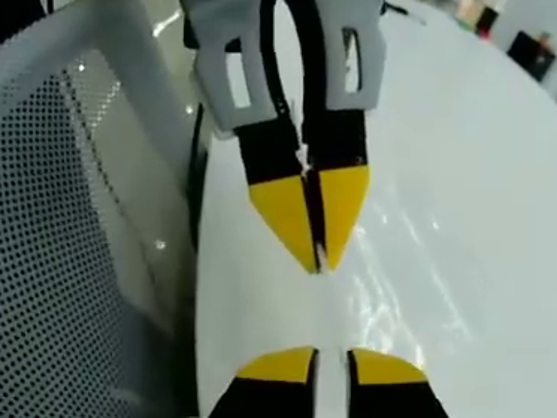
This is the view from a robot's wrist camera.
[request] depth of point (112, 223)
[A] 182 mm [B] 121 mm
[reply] [A]
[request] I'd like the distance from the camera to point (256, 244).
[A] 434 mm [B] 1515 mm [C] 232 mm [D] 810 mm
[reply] [C]
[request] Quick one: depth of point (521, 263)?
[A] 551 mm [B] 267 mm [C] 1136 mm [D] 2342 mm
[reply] [B]
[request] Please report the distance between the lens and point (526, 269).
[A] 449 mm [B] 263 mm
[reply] [B]
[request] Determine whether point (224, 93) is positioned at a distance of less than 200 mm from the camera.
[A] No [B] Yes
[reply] [B]
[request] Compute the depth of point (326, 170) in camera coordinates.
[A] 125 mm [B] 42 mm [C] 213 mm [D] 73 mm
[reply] [A]
